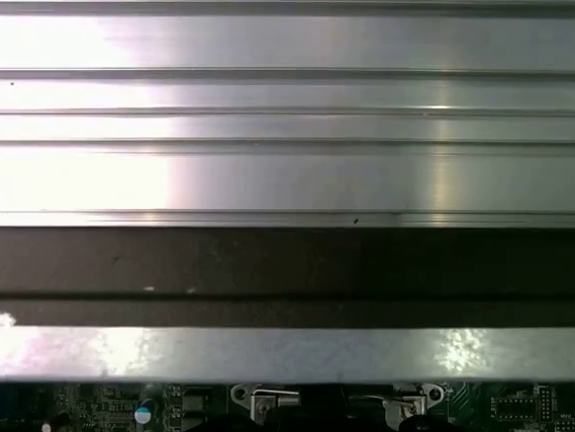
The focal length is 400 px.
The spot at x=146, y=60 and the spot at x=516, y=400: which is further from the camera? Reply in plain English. The spot at x=146, y=60 is the farther one.
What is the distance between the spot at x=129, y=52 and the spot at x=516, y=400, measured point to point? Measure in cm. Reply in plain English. Roughly 27.2 centimeters in a straight line.
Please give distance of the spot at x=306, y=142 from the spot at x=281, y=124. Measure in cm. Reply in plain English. The distance is about 1.7 centimeters.
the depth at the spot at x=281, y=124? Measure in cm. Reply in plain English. Around 22.4 centimeters.
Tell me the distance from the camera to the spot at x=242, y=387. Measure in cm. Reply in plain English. Somewhere near 19.2 centimeters.
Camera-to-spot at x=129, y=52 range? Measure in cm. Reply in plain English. Close to 22.3 centimeters.
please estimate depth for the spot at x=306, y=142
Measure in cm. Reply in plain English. Depth: 22.4 centimeters.
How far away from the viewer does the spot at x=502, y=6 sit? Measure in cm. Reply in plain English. It's roughly 22.6 centimeters from the lens.
